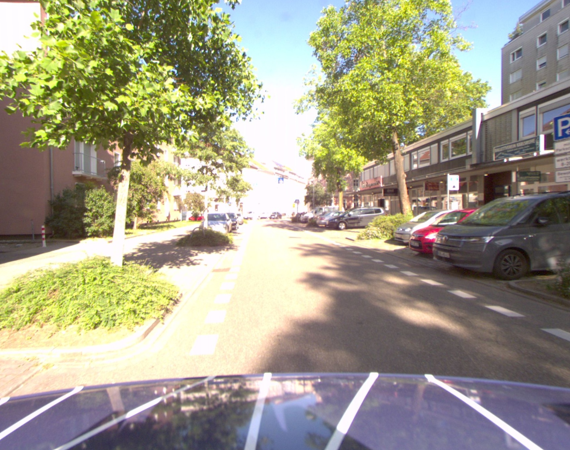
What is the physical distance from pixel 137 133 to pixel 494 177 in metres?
21.9

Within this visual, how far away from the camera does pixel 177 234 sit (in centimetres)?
2115

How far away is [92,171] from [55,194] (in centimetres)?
456

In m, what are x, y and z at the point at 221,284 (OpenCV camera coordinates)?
(-1.56, 1.41, 7.47)

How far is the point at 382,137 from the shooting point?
677 inches

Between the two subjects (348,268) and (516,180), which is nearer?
(348,268)

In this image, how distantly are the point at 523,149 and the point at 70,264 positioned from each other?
62.7ft

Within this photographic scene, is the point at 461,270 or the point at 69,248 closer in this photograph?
the point at 461,270

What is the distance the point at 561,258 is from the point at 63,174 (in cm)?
2039

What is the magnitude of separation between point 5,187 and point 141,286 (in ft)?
49.0

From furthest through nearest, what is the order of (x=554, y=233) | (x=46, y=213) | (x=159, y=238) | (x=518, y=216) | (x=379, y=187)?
(x=379, y=187) → (x=159, y=238) → (x=46, y=213) → (x=518, y=216) → (x=554, y=233)

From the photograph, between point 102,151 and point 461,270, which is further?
point 461,270

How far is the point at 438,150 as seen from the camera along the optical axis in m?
25.3

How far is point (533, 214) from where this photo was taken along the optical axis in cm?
712

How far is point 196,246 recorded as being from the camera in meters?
13.8

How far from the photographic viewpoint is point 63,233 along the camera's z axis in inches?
573

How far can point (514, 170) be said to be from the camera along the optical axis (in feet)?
57.8

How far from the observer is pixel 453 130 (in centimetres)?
2303

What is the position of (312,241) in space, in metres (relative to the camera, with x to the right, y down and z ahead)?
(1.41, 0.87, 16.95)

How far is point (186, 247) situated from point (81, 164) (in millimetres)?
10259

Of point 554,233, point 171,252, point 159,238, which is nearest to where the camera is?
point 554,233

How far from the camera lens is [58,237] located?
48.9 ft

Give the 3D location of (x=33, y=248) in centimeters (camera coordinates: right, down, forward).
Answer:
(-1132, 106, 1350)
